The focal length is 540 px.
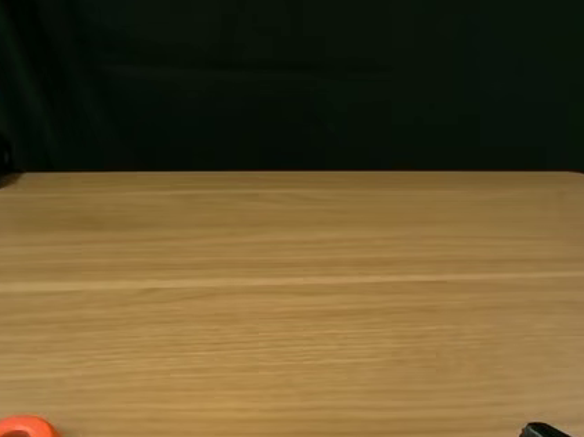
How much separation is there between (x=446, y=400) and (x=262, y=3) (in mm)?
506

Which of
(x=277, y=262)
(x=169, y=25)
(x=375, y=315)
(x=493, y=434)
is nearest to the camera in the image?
(x=493, y=434)

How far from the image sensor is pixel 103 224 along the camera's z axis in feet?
1.597

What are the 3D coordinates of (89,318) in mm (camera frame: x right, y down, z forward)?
(-142, 70, 362)

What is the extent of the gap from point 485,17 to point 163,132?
423mm

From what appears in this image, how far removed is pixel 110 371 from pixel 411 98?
0.546 meters

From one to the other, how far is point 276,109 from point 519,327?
427mm

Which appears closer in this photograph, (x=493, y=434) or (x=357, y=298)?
(x=493, y=434)

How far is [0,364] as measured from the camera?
315 mm

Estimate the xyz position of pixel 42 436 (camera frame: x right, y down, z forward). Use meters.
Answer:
(-0.121, 0.106, 0.245)

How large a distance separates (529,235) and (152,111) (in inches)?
18.09

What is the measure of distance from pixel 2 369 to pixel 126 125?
437 mm

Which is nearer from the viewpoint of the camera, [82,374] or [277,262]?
[82,374]

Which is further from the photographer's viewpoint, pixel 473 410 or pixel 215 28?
pixel 215 28

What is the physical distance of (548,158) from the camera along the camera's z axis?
791mm

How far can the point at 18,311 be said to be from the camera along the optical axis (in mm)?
363

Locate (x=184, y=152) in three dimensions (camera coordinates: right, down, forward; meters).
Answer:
(-0.143, -0.087, 0.716)

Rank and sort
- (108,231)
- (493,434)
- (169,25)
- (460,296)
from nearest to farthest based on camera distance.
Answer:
(493,434)
(460,296)
(108,231)
(169,25)

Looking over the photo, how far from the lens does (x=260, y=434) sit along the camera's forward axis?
28.3cm

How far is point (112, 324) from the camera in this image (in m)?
0.359

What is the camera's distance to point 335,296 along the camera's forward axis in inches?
16.06

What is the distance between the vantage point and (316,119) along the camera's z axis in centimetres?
71.9

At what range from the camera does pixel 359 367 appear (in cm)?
33.8
